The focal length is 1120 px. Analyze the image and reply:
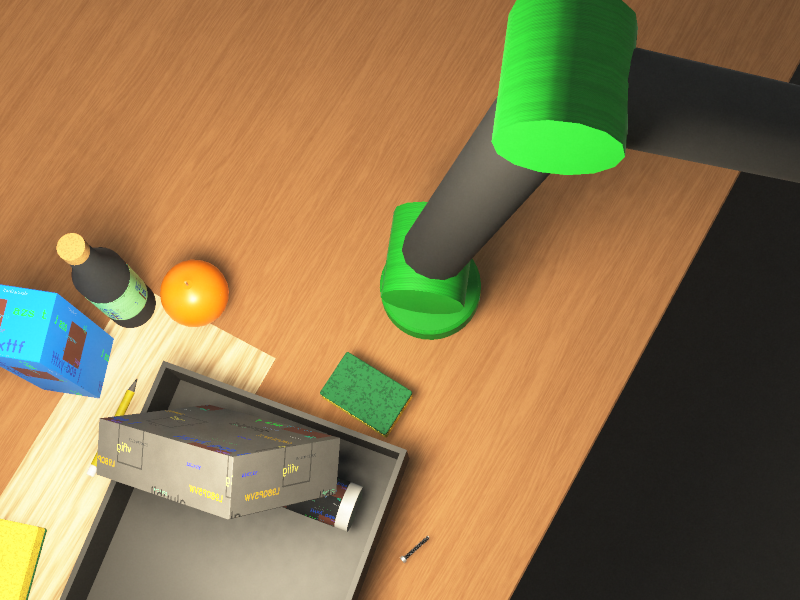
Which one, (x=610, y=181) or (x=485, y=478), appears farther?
(x=610, y=181)

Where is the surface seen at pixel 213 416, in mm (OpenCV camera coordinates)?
(-207, 129, 1245)

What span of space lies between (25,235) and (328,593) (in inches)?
23.25

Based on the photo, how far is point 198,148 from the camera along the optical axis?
144.2 centimetres

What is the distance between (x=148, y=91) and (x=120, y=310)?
0.328 m

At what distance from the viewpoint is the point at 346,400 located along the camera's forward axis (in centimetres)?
131.7

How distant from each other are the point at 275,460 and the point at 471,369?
0.327 m

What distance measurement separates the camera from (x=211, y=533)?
130.7 centimetres

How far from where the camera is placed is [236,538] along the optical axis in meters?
1.304

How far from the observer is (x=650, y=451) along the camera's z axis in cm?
220.4

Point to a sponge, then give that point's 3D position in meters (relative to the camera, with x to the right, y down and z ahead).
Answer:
[366,394], at (-0.039, 0.111, 1.318)

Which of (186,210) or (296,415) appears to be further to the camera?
(186,210)

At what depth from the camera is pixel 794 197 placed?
2.330 m

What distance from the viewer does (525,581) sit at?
2.149 meters

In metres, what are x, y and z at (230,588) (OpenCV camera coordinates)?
(-0.195, 0.332, 1.289)

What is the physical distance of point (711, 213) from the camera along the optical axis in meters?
1.388

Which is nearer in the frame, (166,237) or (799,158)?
(799,158)

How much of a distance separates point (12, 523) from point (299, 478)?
0.383m
